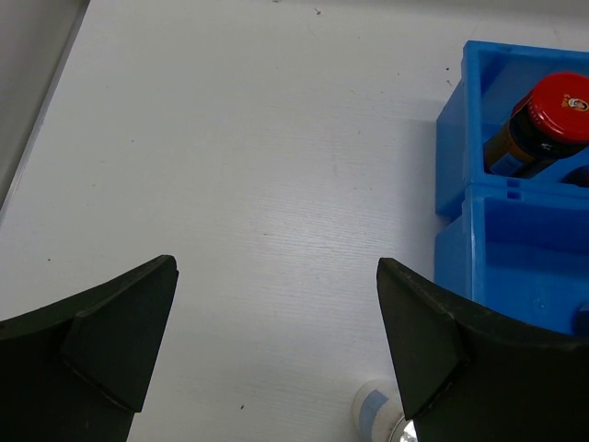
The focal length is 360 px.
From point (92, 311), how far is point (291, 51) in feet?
1.534

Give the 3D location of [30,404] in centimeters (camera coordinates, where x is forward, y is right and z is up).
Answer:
(6.9, -4.9, -3.5)

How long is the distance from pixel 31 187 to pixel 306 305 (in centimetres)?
35.3

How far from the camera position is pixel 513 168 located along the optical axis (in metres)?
0.347

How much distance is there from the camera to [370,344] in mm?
369

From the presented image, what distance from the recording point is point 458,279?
0.311m

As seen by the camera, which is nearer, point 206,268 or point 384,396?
point 384,396

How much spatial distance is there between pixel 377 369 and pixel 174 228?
26.4cm

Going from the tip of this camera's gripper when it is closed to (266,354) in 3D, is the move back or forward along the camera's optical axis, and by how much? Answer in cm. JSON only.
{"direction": "forward", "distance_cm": 21.8}

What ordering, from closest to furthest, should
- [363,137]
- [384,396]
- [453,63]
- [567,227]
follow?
1. [384,396]
2. [567,227]
3. [363,137]
4. [453,63]

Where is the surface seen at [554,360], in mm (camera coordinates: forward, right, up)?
(50, 37, -19)

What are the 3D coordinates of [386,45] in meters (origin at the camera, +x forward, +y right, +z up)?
(0.480, 0.132, 0.239)

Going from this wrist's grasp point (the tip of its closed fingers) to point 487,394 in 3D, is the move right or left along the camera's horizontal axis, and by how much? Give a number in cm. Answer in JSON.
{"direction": "right", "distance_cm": 4.3}

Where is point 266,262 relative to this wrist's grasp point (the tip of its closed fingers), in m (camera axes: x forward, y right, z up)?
(0.246, -0.018, -0.025)

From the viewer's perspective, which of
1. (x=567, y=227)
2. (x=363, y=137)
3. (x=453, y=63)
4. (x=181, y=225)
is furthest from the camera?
(x=453, y=63)

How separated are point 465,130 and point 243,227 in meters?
0.243

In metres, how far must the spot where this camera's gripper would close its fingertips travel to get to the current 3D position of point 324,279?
0.248

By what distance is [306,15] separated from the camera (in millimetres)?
496

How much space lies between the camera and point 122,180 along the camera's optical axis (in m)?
0.427

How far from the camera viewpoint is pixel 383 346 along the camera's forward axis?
1.209ft

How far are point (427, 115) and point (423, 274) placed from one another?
0.200m

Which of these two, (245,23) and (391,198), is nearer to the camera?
(391,198)

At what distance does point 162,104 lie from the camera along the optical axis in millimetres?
457

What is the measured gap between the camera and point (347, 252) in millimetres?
398

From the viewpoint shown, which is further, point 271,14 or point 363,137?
point 271,14

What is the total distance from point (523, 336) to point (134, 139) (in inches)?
18.06

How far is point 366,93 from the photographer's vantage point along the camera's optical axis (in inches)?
18.01
